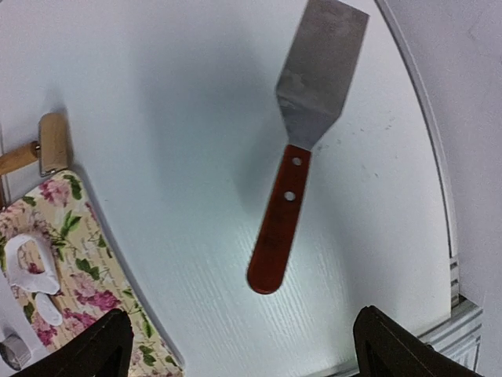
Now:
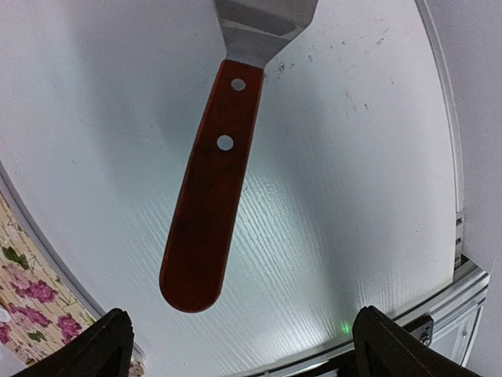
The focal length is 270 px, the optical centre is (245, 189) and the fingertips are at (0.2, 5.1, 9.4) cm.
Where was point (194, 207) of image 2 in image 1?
[272, 232]
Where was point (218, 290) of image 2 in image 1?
[281, 280]
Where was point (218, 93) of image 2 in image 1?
[285, 166]
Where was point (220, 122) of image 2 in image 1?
[286, 184]
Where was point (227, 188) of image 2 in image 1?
[291, 221]
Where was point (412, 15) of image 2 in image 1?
[413, 106]
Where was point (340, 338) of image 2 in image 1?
[351, 362]
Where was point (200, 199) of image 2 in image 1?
[276, 228]
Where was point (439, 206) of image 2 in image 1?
[436, 251]
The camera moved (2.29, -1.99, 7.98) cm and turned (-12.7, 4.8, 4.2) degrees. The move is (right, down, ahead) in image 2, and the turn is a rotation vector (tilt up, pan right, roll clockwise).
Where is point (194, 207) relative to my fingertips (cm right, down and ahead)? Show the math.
Same point in image 1: (272, 232)
Lens distortion: small
Corrected for the turn = (272, 232) rotated by (12.7, -4.8, -4.2) degrees = (250, 170)
Parallax in x = 250 - 194 = 56 px
Pixels from centre = 250 - 245 = 5 px
Depth = (focal length * move right - pixels from centre * move ahead) / parallax = (270 * 2.29 - 5 * 7.98) / 56 = (618.3 - 39.9) / 56 = 578.4 / 56 = 10.3 cm
Right of the camera = (x - centre x) * depth / focal length = (194 - 245) * 10.3 / 270 = -1.9 cm
Down from the camera = (y - centre y) * depth / focal length = (207 - 189) * 10.3 / 270 = 0.7 cm
Offset = (right, down, depth) - fingertips = (-1.9, 0.7, 10.3) - (0.2, 5.1, 9.4) = (-2.1, -4.4, 0.9) cm
Would the fingertips close on that exact spot? no
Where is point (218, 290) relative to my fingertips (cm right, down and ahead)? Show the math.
Same point in image 1: (281, 280)
Lens distortion: small
Corrected for the turn = (281, 280) rotated by (12.7, -4.8, -4.2) degrees = (261, 215)
Parallax in y = 215 - 290 = -75 px
Pixels from centre = 215 - 189 = 26 px
Depth = (focal length * move down - pixels from centre * move ahead) / parallax = (270 * (-1.99) - 26 * 7.98) / (-75) = (-537.3 - 207.48) / (-75) = -744.78 / (-75) = 9.9 cm
Right of the camera: about -1.0 cm
Down from the camera: about 3.9 cm
Offset = (right, down, depth) - fingertips = (-1.0, 3.9, 9.9) - (0.2, 5.1, 9.4) = (-1.2, -1.2, 0.5) cm
Would the fingertips close on that exact spot? maybe
